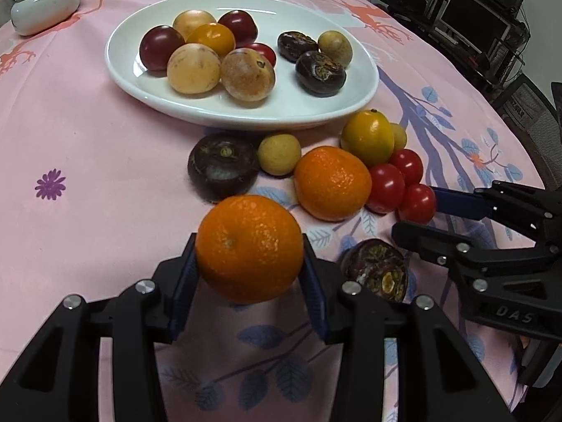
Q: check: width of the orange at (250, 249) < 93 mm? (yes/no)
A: yes
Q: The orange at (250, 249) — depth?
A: 9.0 cm
